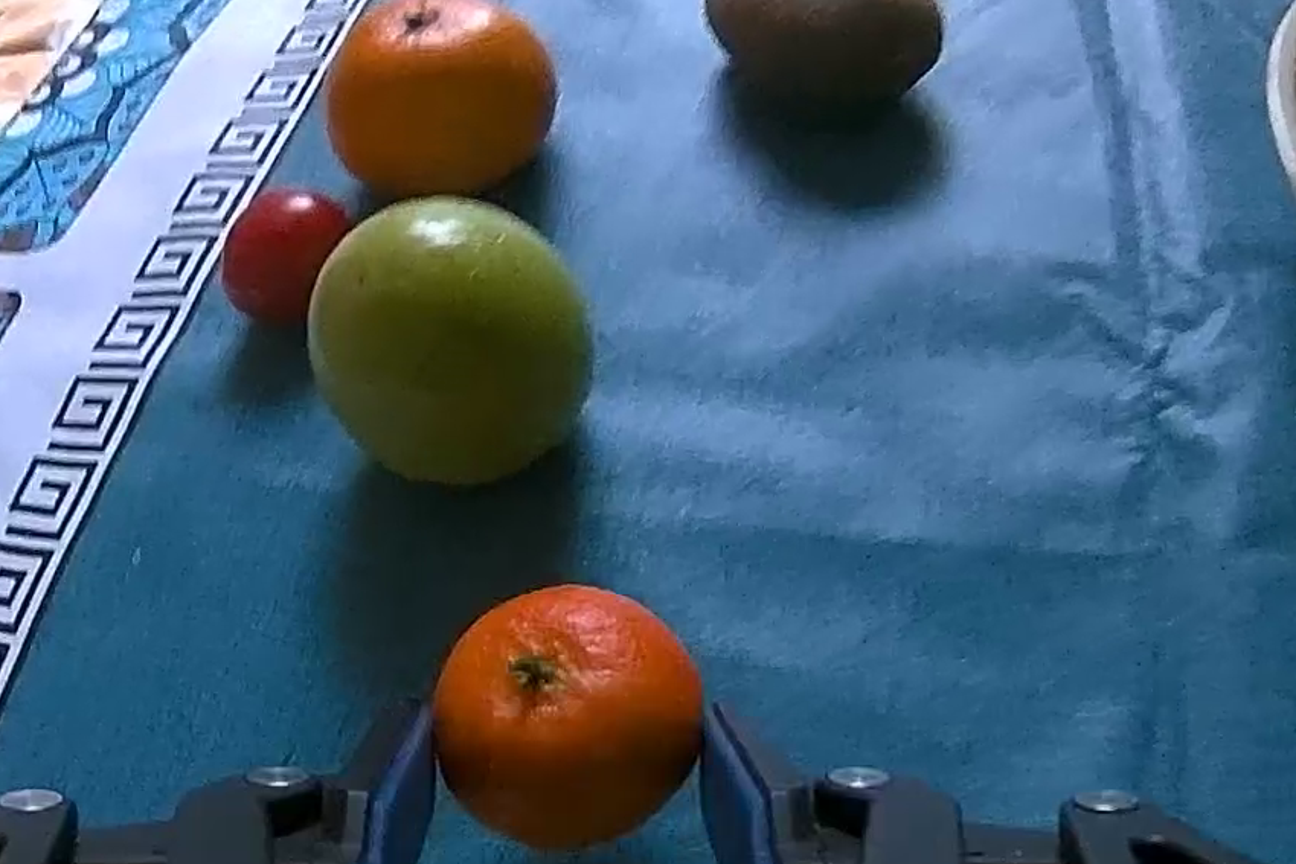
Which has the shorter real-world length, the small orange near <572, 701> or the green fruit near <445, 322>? The small orange.
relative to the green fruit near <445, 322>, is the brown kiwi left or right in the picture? Right.
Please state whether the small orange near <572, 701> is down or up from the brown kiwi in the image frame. Down.
